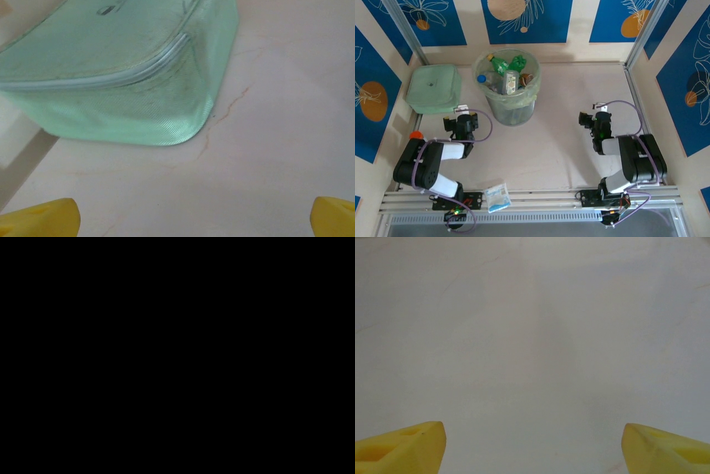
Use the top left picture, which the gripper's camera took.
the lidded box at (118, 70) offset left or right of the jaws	4.9 centimeters left
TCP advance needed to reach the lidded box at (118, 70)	8.4 centimeters
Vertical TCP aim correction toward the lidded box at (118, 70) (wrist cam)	Up
